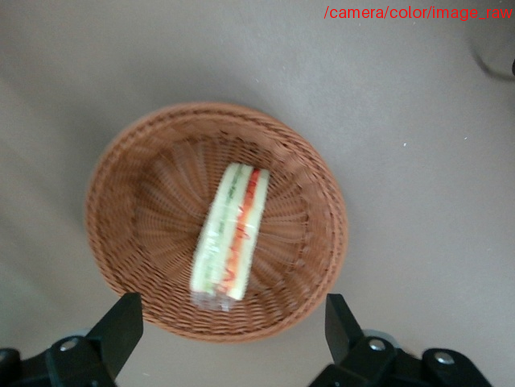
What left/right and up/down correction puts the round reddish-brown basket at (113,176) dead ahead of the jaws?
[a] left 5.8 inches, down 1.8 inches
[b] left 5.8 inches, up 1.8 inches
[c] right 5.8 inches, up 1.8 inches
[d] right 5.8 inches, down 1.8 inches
b
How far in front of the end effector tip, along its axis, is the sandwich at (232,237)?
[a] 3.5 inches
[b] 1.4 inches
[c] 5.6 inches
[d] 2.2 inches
c
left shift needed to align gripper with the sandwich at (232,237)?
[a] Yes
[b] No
a
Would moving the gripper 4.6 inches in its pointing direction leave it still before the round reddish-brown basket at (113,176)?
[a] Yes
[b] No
a
